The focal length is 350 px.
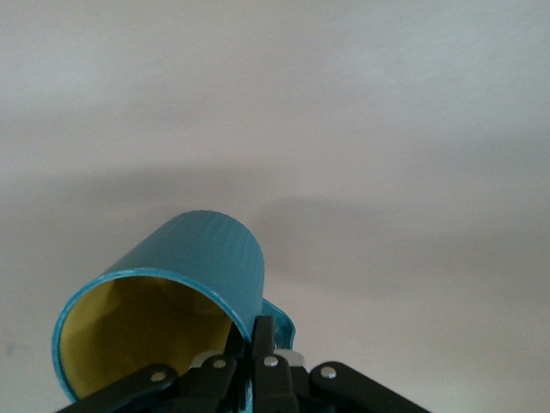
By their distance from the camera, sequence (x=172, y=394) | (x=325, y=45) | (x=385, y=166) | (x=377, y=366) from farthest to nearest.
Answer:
(x=377, y=366) → (x=385, y=166) → (x=325, y=45) → (x=172, y=394)

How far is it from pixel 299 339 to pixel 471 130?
0.240m

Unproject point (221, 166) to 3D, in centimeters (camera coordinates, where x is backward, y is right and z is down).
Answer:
(-29.7, -4.5, -3.4)

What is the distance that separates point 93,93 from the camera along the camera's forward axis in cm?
28.5

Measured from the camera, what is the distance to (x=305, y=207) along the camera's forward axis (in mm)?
302

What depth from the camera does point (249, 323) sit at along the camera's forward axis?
14.4cm

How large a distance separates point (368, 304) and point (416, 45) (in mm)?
223

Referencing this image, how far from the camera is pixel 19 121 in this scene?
0.295 m

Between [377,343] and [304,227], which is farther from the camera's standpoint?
[377,343]

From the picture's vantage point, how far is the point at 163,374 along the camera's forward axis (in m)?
0.109

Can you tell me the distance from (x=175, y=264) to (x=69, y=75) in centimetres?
23.1

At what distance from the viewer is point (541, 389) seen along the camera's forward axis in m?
0.334

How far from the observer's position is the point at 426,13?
260mm

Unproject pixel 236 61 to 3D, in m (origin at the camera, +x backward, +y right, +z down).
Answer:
(-0.275, -0.030, -0.115)

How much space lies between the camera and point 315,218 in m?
0.304

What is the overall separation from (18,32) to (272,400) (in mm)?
335

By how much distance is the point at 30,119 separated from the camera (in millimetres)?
294

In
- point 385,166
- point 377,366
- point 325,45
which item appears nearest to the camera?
point 325,45

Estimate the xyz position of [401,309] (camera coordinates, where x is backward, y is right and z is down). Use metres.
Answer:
(-0.321, 0.117, 0.095)

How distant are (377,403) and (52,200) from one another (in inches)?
12.61

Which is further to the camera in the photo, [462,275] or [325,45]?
[462,275]

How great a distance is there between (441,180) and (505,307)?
0.137 metres
